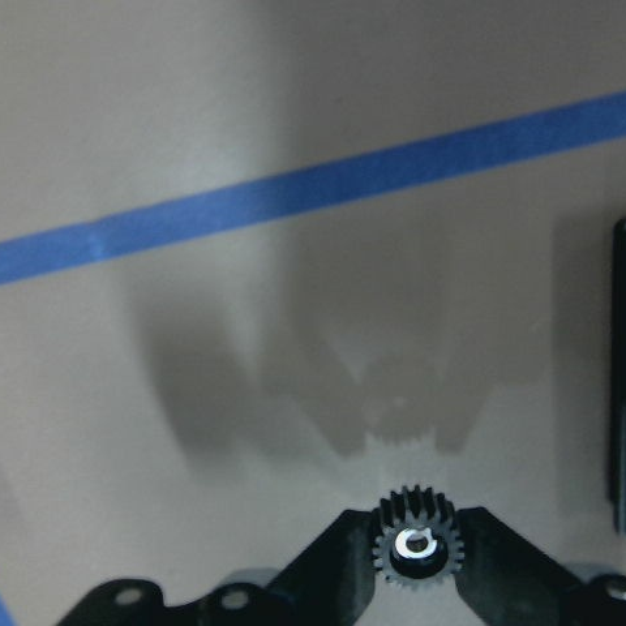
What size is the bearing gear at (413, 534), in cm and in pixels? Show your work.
True size ≈ 2.2 cm
Opposite edges: (401, 488), (426, 583)
Apparent size = √((426 − 401)² + (583 − 488)²) = 98 px
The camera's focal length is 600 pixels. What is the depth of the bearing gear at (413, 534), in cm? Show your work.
Depth = focal length × true size ÷ apparent size = 600 × 2.2 ÷ 98 = 13.5 cm
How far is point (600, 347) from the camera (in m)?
0.16
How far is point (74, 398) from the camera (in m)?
0.16
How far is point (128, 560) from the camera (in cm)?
17.6
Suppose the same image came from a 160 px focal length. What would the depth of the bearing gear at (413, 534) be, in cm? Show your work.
Depth = focal length × true size ÷ apparent size = 160 × 2.2 ÷ 98 = 3.6 cm
